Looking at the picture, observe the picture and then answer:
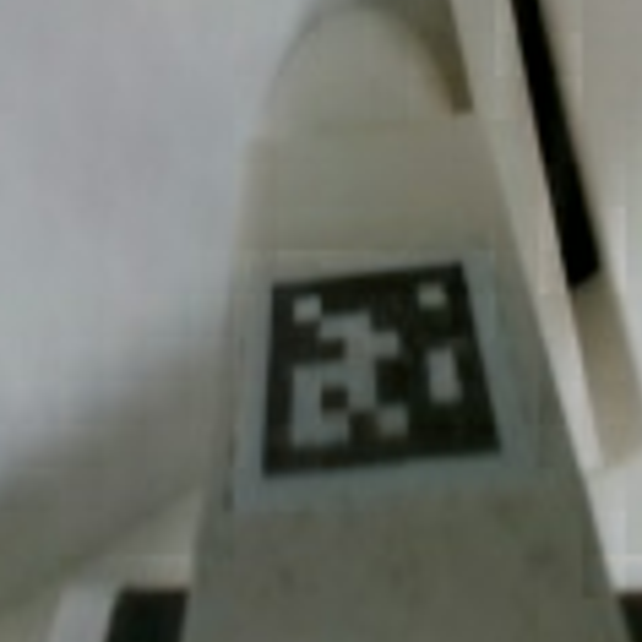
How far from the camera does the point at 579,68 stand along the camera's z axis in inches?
4.18

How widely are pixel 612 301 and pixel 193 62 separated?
6.5cm

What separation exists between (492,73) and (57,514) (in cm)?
8.5

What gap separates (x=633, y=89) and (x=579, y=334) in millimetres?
22

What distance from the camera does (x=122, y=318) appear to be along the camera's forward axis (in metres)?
0.145

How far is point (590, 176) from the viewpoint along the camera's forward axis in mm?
110

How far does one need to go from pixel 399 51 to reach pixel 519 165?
18mm

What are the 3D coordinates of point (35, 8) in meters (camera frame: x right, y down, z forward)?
(-0.044, -0.027, 0.132)

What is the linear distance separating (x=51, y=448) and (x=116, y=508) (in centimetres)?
1.3

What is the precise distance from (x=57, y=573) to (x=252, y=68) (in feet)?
0.203

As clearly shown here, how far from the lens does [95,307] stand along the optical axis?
0.145m

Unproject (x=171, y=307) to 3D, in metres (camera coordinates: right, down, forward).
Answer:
(-0.025, -0.001, 0.144)

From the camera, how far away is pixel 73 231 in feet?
0.464

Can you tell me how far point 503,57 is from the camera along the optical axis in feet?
0.353

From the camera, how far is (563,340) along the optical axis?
0.383 ft

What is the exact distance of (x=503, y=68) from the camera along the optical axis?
0.108 meters

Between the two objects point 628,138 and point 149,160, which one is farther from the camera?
point 149,160

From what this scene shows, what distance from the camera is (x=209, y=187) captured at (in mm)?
138

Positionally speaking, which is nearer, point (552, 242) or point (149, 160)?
point (552, 242)

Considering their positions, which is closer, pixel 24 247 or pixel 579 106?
pixel 579 106

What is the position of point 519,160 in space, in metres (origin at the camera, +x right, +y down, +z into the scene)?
(0.026, -0.012, 0.111)
